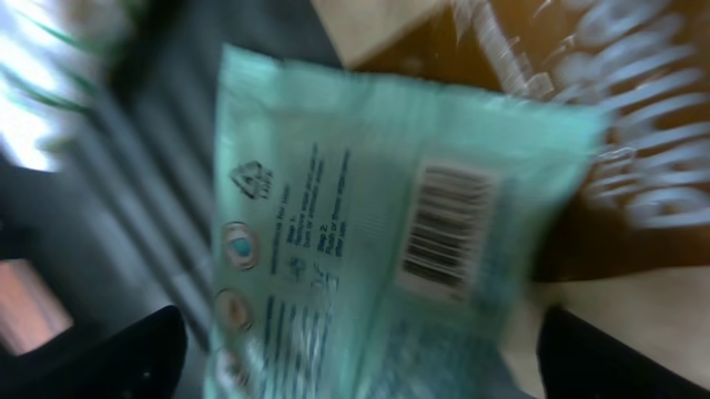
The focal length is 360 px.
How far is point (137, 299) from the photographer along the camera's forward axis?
120 millimetres

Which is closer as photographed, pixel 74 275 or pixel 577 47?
pixel 577 47

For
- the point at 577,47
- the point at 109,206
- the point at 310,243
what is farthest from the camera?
the point at 109,206

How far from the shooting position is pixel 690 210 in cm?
7.5

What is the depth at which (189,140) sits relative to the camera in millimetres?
106

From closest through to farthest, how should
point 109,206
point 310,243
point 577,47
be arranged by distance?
point 577,47 → point 310,243 → point 109,206

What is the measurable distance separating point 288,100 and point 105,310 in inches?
3.70

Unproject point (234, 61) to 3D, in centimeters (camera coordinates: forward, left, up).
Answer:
(9.6, 3.3, 3.7)

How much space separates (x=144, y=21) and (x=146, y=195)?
5.1 centimetres

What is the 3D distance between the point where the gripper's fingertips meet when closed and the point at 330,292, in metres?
0.011

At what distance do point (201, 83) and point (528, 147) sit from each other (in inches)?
3.42

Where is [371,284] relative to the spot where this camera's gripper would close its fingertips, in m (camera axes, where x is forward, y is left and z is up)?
(-0.004, -0.005, 0.012)

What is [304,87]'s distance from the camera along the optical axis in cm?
9.0

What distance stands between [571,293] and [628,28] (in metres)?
0.058

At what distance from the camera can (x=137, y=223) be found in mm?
116

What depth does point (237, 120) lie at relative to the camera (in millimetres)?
96

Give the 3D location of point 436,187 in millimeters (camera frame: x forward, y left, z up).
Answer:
(82, -18, 3)

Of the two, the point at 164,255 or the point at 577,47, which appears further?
the point at 164,255

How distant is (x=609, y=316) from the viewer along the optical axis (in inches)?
3.31

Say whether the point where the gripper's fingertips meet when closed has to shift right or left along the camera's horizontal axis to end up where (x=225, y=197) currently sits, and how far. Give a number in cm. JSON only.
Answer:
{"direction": "left", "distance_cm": 3.5}

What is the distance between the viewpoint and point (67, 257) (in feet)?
0.372

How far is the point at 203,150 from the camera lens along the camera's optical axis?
0.106 metres

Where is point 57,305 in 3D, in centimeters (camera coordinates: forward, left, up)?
(11.2, 9.4, -3.3)

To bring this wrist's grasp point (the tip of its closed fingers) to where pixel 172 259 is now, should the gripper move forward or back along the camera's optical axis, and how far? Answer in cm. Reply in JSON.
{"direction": "forward", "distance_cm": 2.2}

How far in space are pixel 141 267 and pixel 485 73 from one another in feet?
0.391

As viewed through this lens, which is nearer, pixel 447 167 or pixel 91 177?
pixel 447 167
